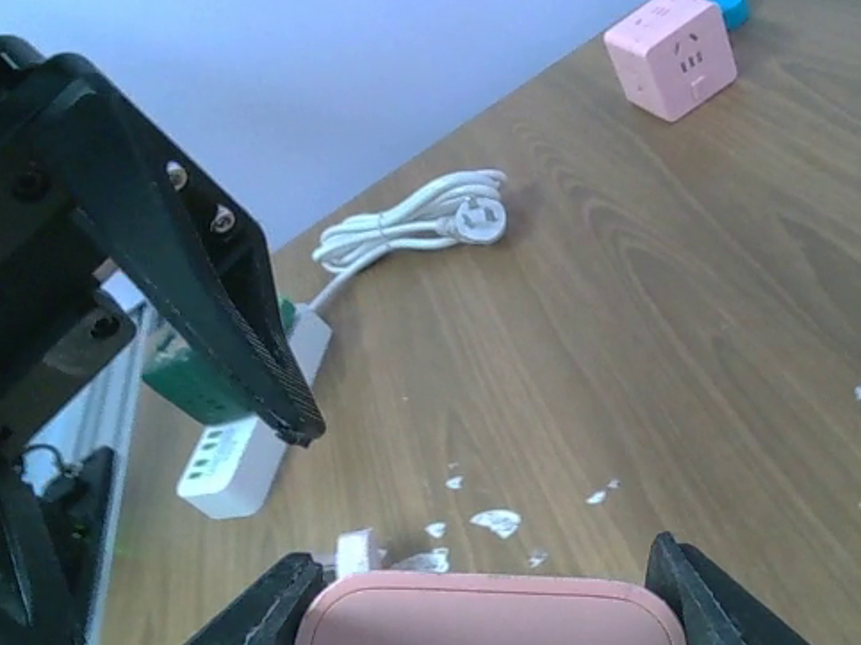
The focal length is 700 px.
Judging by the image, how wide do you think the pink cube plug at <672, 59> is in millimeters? Maybe 80 millimeters.
